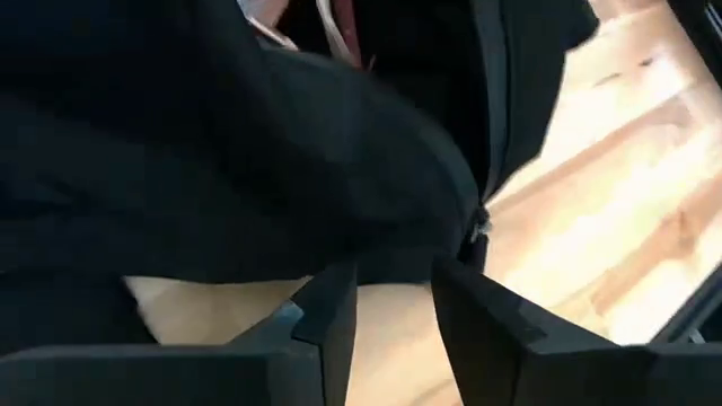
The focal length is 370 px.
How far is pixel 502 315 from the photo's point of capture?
67 millimetres

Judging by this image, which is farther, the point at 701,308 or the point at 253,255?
the point at 701,308

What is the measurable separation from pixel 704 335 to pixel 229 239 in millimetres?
358

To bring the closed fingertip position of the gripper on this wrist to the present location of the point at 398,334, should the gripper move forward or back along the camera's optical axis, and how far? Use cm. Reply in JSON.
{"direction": "forward", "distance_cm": 9.3}

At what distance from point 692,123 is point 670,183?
0.261 feet

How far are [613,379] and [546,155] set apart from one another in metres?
0.263

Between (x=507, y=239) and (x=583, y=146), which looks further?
(x=583, y=146)

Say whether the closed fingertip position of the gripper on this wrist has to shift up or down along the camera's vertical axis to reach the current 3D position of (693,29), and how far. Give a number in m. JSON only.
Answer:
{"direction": "up", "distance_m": 0.203}

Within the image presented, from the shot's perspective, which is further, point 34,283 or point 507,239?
point 507,239

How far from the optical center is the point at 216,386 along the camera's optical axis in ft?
0.115

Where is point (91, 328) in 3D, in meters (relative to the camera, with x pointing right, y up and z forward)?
(-0.113, -0.051, 0.150)

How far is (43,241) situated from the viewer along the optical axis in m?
0.147

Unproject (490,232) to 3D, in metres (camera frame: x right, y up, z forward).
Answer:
(0.083, -0.017, 0.239)

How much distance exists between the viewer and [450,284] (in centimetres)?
8.6

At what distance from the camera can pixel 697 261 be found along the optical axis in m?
0.309

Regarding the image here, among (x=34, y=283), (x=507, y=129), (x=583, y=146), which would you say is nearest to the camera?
(x=507, y=129)

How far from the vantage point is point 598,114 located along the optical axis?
30.3cm

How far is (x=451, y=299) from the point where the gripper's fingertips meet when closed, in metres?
0.026

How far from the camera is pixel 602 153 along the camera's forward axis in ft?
0.967

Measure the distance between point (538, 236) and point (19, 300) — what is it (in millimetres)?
281

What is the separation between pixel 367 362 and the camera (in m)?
0.193

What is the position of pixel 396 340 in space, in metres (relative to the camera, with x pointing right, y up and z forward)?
(0.018, -0.074, 0.202)

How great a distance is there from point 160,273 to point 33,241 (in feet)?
0.159

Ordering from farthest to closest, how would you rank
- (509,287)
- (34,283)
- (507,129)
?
(509,287) > (34,283) > (507,129)

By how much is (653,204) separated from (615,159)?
5.4 cm

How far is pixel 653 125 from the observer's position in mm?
326

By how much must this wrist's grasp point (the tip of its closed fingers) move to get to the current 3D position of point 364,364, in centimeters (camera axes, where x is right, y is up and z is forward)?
(-1.0, -6.5, 8.3)
